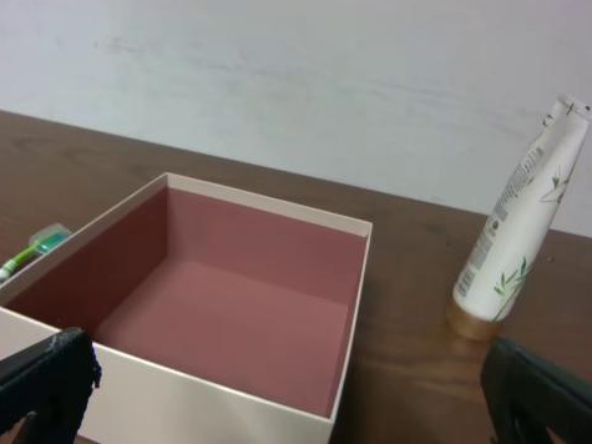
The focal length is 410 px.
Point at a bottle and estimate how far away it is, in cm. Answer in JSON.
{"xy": [492, 276], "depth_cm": 32.5}
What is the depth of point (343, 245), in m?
0.344
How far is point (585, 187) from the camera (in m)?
0.530
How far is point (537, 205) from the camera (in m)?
0.294
